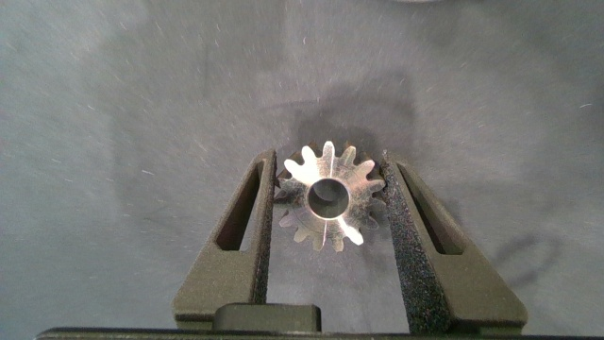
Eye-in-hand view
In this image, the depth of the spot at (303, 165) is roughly 12.3 cm.
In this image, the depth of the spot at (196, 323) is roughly 6.4 cm.
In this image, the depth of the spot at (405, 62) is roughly 14.1 cm.
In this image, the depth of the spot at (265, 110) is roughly 14.9 cm.
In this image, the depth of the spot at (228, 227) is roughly 8.6 cm.
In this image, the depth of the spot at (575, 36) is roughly 13.4 cm.
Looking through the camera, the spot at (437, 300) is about 7.0 cm away.
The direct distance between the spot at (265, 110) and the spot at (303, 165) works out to 4.2 cm.
